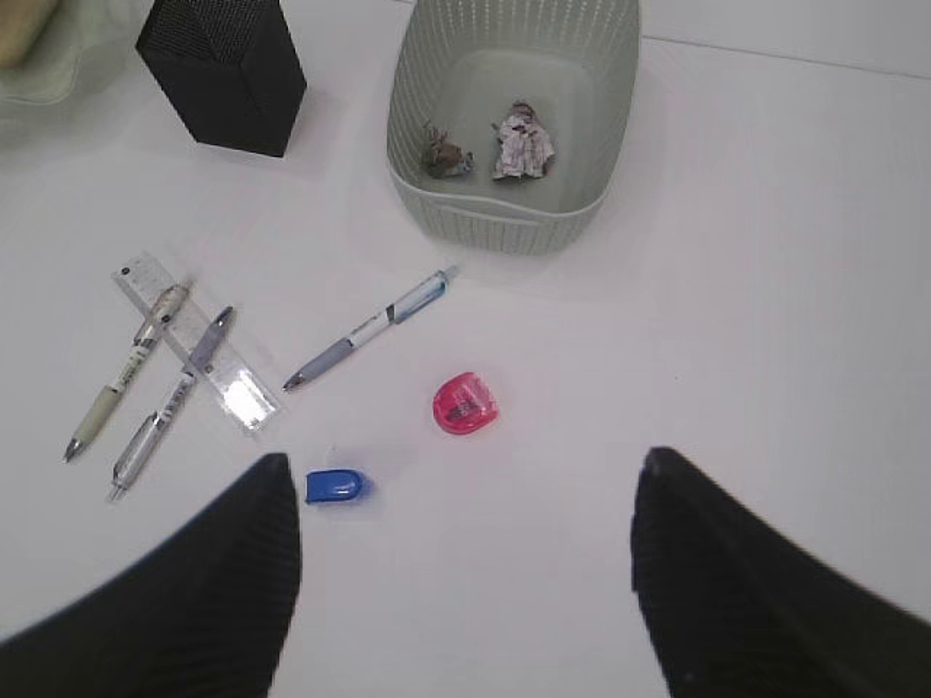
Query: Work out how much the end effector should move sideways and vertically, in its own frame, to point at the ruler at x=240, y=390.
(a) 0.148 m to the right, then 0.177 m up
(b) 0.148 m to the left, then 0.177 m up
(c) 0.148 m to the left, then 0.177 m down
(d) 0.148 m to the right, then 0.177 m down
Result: (c) 0.148 m to the left, then 0.177 m down
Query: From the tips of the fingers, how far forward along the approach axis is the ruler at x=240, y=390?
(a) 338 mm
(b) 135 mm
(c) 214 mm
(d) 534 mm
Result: (a) 338 mm
